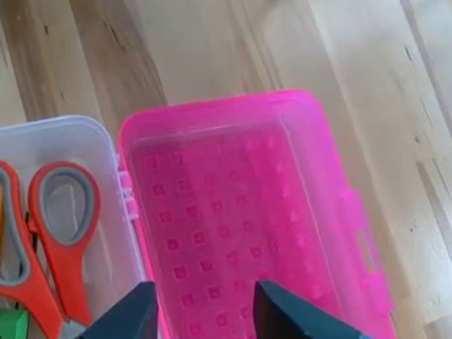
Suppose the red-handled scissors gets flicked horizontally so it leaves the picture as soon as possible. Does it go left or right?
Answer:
left
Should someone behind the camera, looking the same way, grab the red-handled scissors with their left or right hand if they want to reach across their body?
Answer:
right
